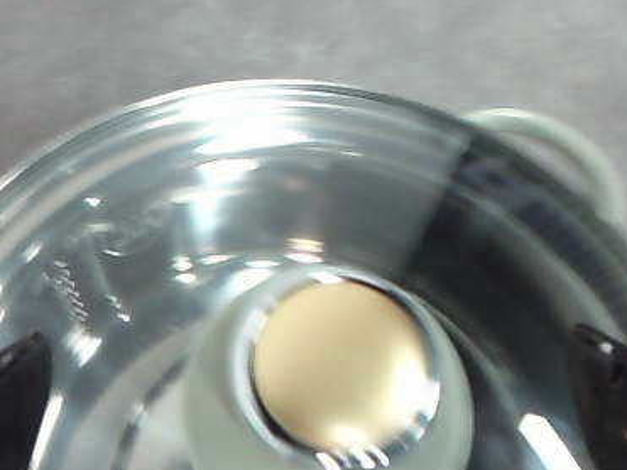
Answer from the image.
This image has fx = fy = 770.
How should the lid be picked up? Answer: Grip it firmly by the knob in the middle and lift it straight up, taking care not to knock the glass.
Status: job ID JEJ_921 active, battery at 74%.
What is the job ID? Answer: The job ID is JEJ_921.
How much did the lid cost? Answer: Can't tell from the photo.
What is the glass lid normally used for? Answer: It covers a pot to keep in heat and steam while letting you see the food.
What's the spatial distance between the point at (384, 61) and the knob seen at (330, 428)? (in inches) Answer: 13.1 in
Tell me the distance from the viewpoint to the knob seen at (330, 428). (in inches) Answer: 6.6 in
